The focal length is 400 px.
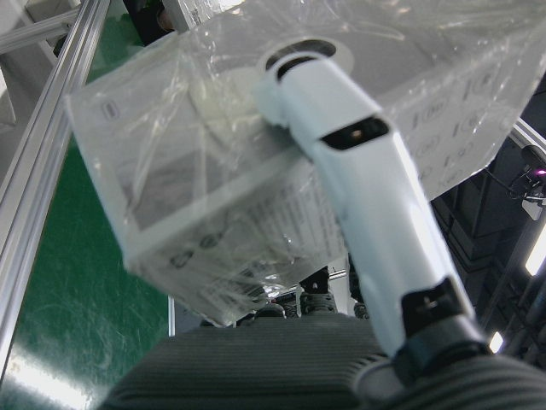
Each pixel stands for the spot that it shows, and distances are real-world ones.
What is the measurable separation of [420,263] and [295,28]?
133 mm

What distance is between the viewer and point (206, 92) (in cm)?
15.6

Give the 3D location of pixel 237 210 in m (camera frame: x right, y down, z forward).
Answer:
(-0.011, 0.001, 0.123)

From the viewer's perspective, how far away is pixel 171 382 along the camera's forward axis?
0.258ft

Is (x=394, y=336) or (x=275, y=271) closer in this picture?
(x=394, y=336)

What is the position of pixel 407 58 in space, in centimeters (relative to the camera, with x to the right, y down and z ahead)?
(4.9, -5.5, 14.7)

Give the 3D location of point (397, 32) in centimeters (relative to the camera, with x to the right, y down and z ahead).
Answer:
(5.0, -7.1, 15.9)

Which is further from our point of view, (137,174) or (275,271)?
(275,271)

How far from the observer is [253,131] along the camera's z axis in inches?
5.20

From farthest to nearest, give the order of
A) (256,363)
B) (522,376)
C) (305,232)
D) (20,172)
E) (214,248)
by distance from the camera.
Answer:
(20,172)
(305,232)
(214,248)
(256,363)
(522,376)

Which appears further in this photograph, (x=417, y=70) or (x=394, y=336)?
(x=417, y=70)

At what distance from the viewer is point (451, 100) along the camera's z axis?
0.491 feet

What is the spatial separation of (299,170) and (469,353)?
7.3 centimetres

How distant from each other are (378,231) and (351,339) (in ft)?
0.087

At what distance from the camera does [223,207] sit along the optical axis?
0.390 feet

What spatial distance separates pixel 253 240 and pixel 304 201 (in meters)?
0.022

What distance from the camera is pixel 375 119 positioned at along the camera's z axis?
0.311 feet

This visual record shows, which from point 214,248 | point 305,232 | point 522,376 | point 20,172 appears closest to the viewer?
point 522,376

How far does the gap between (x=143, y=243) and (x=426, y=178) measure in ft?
0.428

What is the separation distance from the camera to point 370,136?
3.68 inches

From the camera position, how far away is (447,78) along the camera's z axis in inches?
5.51

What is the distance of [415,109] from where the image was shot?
142 millimetres

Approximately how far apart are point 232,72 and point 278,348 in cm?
11.4
